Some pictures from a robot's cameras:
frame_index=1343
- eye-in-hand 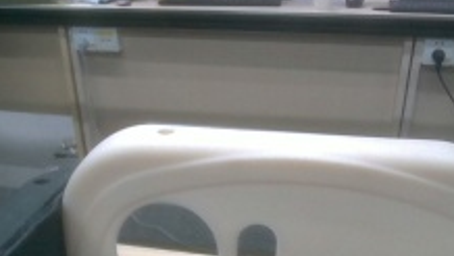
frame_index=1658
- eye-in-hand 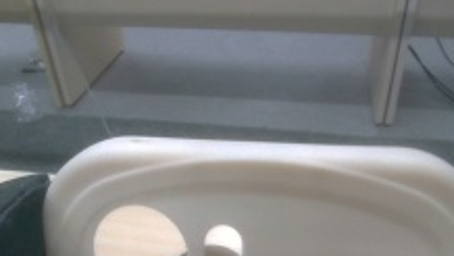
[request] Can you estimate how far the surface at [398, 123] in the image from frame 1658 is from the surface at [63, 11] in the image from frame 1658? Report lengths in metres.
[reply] 1.23 m
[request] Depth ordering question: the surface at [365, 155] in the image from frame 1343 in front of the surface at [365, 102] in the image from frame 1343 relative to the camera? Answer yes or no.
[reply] yes
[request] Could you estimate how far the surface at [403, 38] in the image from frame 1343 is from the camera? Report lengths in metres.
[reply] 1.42 m
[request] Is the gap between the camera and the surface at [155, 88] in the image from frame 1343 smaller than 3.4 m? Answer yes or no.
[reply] yes
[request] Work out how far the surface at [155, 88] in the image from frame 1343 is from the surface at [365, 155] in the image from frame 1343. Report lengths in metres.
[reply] 1.66 m
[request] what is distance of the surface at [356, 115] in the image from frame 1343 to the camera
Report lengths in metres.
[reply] 1.58 m
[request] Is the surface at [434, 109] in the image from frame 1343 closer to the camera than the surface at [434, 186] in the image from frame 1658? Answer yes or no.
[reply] no
